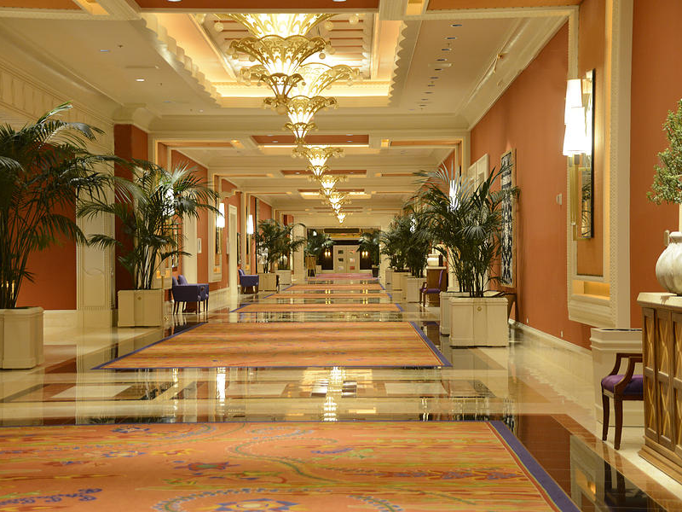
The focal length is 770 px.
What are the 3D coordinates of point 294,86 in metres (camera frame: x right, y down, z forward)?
(-0.62, -2.27, 10.32)

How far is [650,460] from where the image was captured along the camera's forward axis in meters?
4.28

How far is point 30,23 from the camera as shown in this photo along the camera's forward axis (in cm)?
869

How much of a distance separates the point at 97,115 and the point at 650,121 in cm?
958

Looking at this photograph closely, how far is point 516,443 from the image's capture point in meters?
4.76

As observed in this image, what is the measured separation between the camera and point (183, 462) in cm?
436

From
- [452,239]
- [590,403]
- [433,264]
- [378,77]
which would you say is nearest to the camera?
[590,403]

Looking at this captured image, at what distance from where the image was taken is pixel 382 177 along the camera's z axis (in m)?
25.2

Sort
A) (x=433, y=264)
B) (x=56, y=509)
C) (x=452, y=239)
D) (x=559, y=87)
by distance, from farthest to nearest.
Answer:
(x=433, y=264) > (x=452, y=239) > (x=559, y=87) > (x=56, y=509)

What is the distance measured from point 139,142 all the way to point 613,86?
10109 millimetres

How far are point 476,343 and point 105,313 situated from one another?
274 inches

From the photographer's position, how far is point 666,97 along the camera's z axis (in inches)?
225

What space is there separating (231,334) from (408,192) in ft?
60.9

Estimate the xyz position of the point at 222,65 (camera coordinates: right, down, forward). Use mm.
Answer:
(-1944, -3137, 12655)

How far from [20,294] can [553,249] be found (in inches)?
362

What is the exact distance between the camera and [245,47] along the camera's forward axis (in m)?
9.72

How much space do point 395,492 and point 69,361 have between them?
6216 mm

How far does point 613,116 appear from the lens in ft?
21.0

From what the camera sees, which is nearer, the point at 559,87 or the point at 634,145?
the point at 634,145

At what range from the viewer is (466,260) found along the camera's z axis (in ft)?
33.9

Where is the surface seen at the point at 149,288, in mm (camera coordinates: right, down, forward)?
(-3291, 550, 13206)

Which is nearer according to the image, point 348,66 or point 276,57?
point 276,57

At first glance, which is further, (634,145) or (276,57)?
(276,57)
